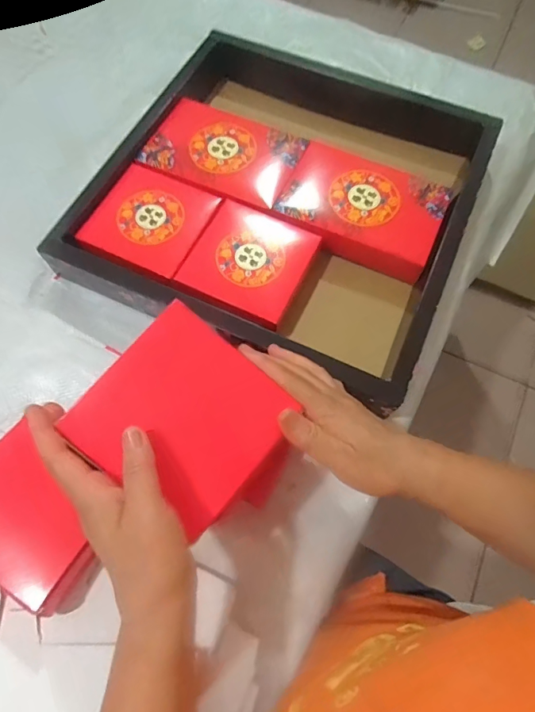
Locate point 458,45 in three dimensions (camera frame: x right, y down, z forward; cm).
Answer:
(68.4, -111.4, 160.1)

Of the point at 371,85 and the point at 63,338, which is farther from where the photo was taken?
the point at 371,85

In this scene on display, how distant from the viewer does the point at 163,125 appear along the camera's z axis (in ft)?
1.90

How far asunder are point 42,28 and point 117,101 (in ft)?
0.59

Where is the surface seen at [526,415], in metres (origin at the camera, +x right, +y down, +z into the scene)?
(0.648, 0.150, 1.117)

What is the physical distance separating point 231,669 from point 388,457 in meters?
0.24

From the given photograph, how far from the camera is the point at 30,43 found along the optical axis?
690 millimetres

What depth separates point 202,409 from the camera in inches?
13.30

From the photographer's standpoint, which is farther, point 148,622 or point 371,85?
point 371,85

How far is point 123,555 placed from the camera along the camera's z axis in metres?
0.27

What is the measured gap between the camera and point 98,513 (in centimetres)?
27.7

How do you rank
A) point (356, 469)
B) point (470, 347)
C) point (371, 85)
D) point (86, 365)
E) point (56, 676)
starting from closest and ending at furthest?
point (356, 469) → point (56, 676) → point (86, 365) → point (371, 85) → point (470, 347)

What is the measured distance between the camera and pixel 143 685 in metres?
0.26

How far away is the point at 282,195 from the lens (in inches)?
21.51

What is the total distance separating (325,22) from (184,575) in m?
0.81

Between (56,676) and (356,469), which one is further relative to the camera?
(56,676)

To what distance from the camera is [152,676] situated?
10.24 inches

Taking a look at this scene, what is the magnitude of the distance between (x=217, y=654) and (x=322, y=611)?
0.332 feet

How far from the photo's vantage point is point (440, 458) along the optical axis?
13.15 inches

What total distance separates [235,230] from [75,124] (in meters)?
0.34

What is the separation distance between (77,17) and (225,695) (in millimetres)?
926

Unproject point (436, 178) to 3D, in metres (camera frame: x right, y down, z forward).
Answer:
(0.236, -0.249, 0.623)

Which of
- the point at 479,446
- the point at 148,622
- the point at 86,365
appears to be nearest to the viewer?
the point at 148,622
